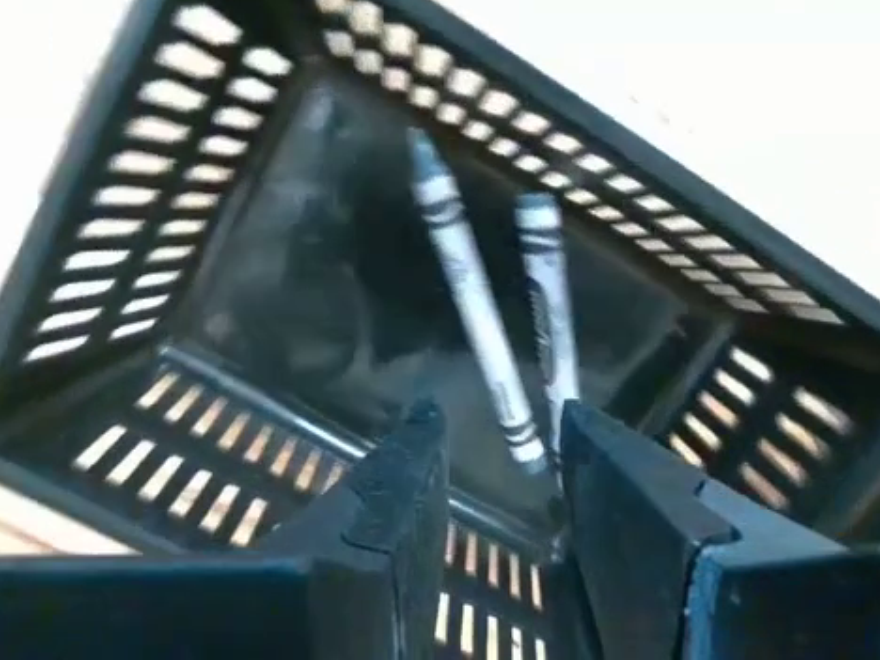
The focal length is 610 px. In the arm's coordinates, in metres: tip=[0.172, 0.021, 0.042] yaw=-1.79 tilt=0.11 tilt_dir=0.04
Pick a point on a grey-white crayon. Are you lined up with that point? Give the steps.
Grey-white crayon: at (433, 181)
Where the gripper would land: (502, 347)
Error right in the image ≈ -0.017 m
Error up in the image ≈ 0.041 m
Image right, in the arm's axes = (cos(yaw), sin(yaw)) = (cos(-1.79), sin(-1.79)) = (-0.217, -0.976)
Image up, in the arm's axes = (-sin(yaw), cos(yaw)) = (0.976, -0.217)
Move = error right × image right + error up × image up = -0.017 × (-0.217, -0.976) + 0.041 × (0.976, -0.217) = (0.044, 0.008) m
New position = tip + move = (0.172, 0.021) + (0.044, 0.008) = (0.216, 0.029) m
Length of the move = √(0.044² + 0.008²) = 0.045 m
Lined up (within 0.02 m)? 0.045 ≥ 0.02, so no
